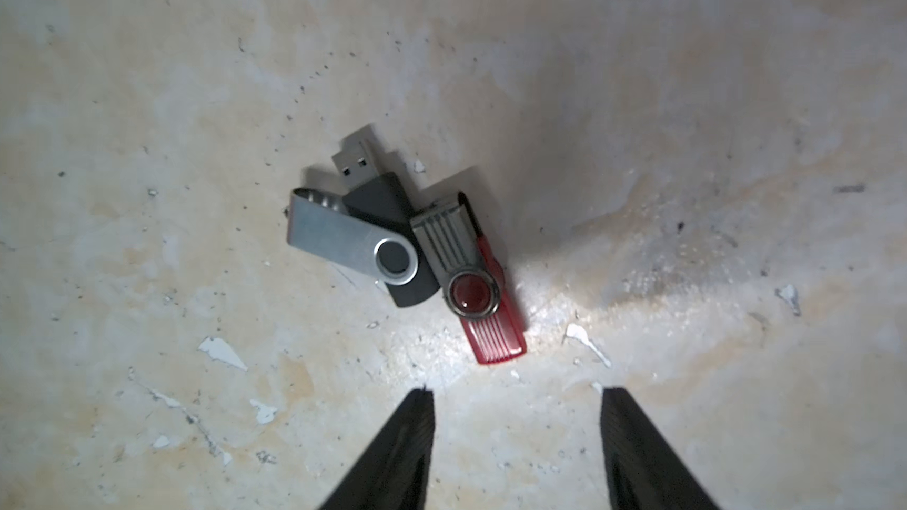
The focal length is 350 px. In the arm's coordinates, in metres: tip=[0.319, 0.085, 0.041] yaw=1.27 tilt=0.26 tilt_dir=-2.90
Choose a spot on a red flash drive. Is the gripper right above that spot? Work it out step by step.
Red flash drive: at (494, 331)
Going straight down, the gripper lands at: (512, 350)
Error right in the image ≈ -0.006 m
Error up in the image ≈ 0.006 m
Image right, in the arm's axes = (cos(yaw), sin(yaw)) = (cos(1.27), sin(1.27)) = (0.296, 0.955)
Image up, in the arm's axes = (-sin(yaw), cos(yaw)) = (-0.955, 0.296)
Move = error right · image right + error up · image up = -0.006 · (0.296, 0.955) + 0.006 · (-0.955, 0.296) = (-0.008, -0.004) m
New position = tip + move = (0.319, 0.085) + (-0.008, -0.004) = (0.311, 0.081) m
Length of the move = √((-0.008)² + (-0.004)²) = 0.009 m
Lined up (within 0.02 m)? 0.009 < 0.02, so yes
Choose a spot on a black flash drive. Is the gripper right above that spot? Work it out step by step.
Black flash drive: at (380, 203)
Going straight down, the gripper lands at: (512, 350)
Error right in the image ≈ -0.044 m
Error up in the image ≈ 0.046 m
Image right, in the arm's axes = (cos(yaw), sin(yaw)) = (cos(1.27), sin(1.27)) = (0.296, 0.955)
Image up, in the arm's axes = (-sin(yaw), cos(yaw)) = (-0.955, 0.296)
Move = error right · image right + error up · image up = -0.044 · (0.296, 0.955) + 0.046 · (-0.955, 0.296) = (-0.057, -0.028) m
New position = tip + move = (0.319, 0.085) + (-0.057, -0.028) = (0.262, 0.057) m
Length of the move = √((-0.057)² + (-0.028)²) = 0.064 m
Lined up (within 0.02 m)? 0.064 ≥ 0.02, so no
